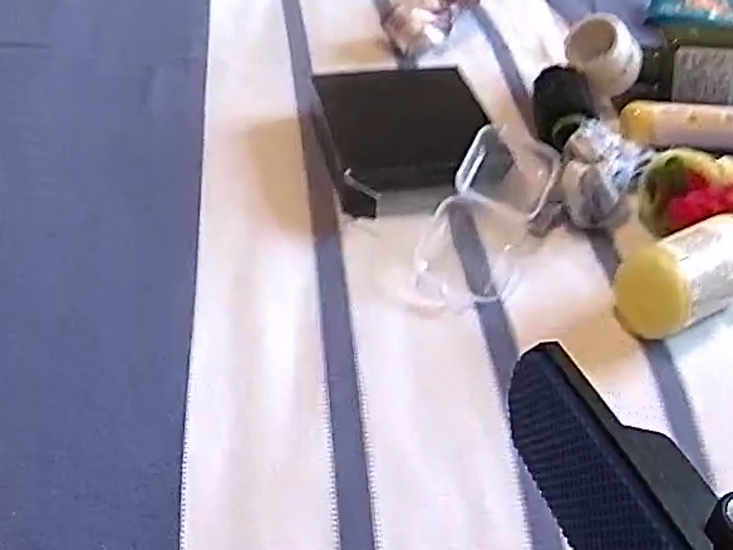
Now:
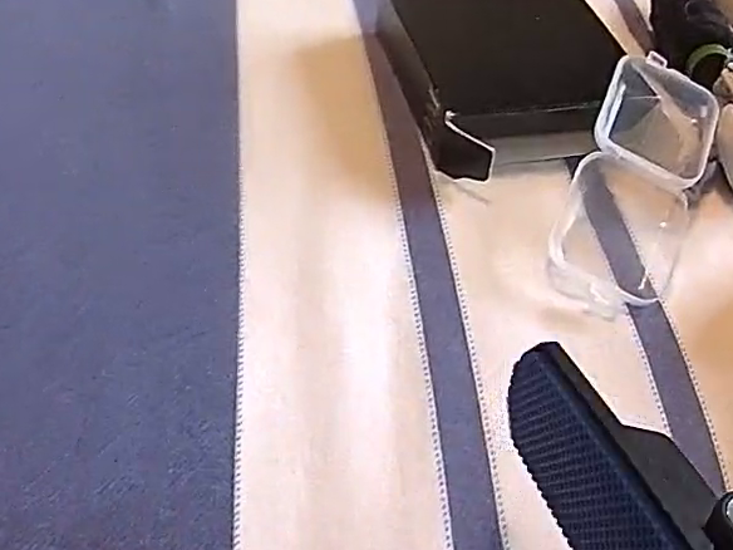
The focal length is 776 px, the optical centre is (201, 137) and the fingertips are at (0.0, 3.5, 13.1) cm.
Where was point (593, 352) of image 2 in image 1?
[446, 337]
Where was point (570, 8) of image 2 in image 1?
[456, 93]
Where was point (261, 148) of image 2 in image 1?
[215, 205]
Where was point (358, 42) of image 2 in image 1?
[294, 122]
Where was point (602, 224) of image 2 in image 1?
[463, 247]
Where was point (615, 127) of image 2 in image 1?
[475, 179]
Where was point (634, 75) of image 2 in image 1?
[494, 141]
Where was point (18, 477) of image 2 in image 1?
[2, 474]
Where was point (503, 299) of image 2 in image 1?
[382, 302]
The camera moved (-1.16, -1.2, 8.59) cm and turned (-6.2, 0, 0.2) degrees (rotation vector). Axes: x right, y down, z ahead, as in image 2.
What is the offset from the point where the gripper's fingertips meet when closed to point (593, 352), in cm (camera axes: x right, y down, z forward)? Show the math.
Match in image 1: (446, 337)
Lens distortion: too large to triangulate
Depth ≈ 16.0 cm
Right of the camera ≈ 9.2 cm
Down from the camera ≈ 5.0 cm
From the fingertips = (right, down, depth) − fingertips = (9.2, 5.0, 16.0) − (0.0, 3.5, 13.1) = (9.2, 1.5, 2.9) cm
If I closed now, would that point be between the fingertips? no
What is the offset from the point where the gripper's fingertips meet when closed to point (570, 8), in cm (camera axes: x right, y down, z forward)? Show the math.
Match in image 1: (456, 93)
Lens distortion: too large to triangulate
Depth ≈ 23.3 cm
Right of the camera ≈ 12.2 cm
Down from the camera ≈ -4.3 cm
From the fingertips = (right, down, depth) − fingertips = (12.2, -4.3, 23.3) − (0.0, 3.5, 13.1) = (12.2, -7.8, 10.2) cm
If I closed now, would that point be between the fingertips? no
